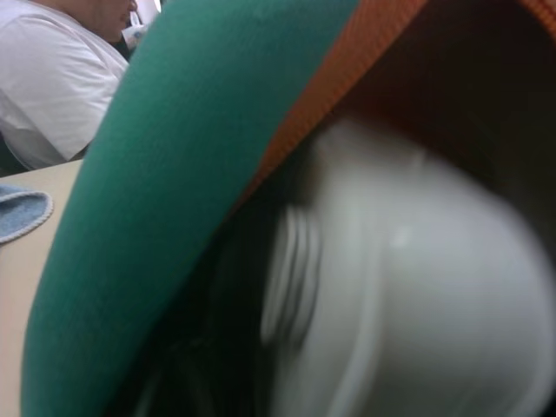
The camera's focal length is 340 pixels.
Input: What is the distance between the camera and the white box at (x=408, y=286)? Tell me briefly.
Output: Somewhere near 7.4 cm.
Input: Depth reading at the spot at pixel (x=175, y=216)? Tell me briefly.
Output: Looks like 6.9 cm.
Input: So how far away from us is the spot at pixel (x=139, y=142) in this picture? Answer in a sentence.
Output: I'd say 6.5 cm.
Input: What's the range from the camera to the spot at pixel (x=483, y=349)? Tell me briefly.
Output: Around 7.5 cm.
Input: How far is the spot at pixel (x=309, y=373) from where the picture was taken? Tell me briefly.
Output: Depth: 7.7 cm.
Input: Could you check if the spot at pixel (x=117, y=187) is closer to the camera than 11 cm? Reply YES or NO.
Output: YES
Input: Depth to the spot at pixel (x=81, y=333), please. Answer in a sentence.
Output: The depth is 6.8 cm.
